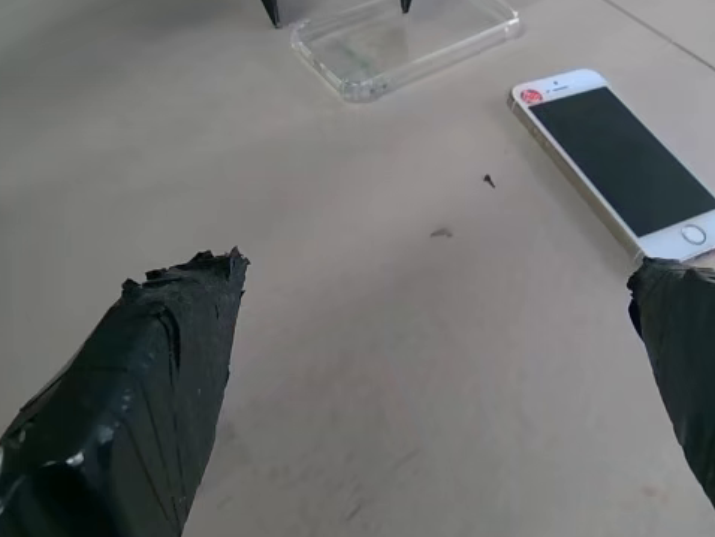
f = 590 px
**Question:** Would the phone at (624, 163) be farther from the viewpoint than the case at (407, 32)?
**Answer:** No.

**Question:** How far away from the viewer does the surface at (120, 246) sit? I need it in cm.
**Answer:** 24.7

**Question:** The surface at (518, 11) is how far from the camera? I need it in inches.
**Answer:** 14.0

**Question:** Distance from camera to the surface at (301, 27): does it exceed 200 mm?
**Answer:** Yes.

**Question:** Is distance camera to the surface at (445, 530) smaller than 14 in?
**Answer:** Yes.

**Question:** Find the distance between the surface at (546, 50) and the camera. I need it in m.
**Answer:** 0.332

